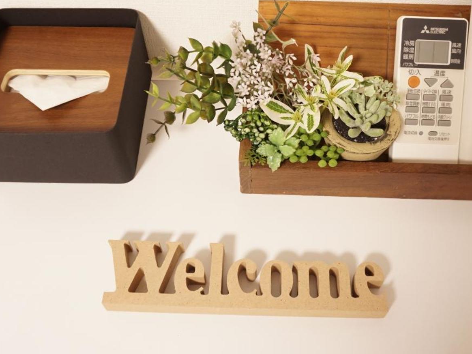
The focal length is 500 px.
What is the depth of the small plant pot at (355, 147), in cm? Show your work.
Opposite edges: (323, 129), (402, 127)
Real span ≈ 10.1 cm
Apparent span = √((402 - 323)² + (129 - 127)²) = 79 px
Depth = focal length · real span / apparent span = 500 · 10.1 / 79 = 63.9 cm
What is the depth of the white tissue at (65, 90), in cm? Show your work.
Opposite edges: (9, 86), (107, 88)
Real span ≈ 13.7 cm
Apparent span = √((107 - 9)² + (88 - 86)²) = 98 px
Depth = focal length · real span / apparent span = 500 · 13.7 / 98 = 69.9 cm
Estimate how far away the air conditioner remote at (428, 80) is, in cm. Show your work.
Opposite edges: (433, 17), (423, 162)
Real span ≈ 19.2 cm
Apparent span = √((433 - 423)² + (162 - 17)²) = 145 px
Depth = focal length · real span / apparent span = 500 · 19.2 / 145 = 66.2 cm
